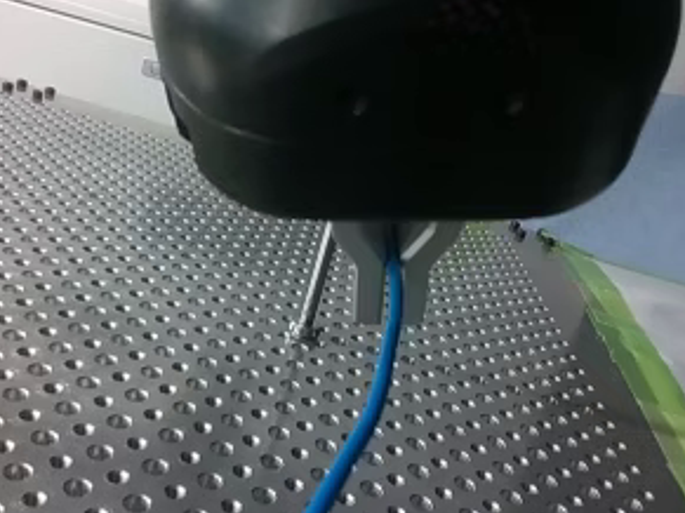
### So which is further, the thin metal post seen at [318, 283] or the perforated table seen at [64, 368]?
thin metal post

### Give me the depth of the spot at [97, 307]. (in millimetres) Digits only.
348

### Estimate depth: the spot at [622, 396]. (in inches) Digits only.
16.7

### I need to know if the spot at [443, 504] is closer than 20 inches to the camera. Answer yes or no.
Yes

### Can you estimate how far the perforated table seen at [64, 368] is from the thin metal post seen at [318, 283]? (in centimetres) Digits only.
13.3

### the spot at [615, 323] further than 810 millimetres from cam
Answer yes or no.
No

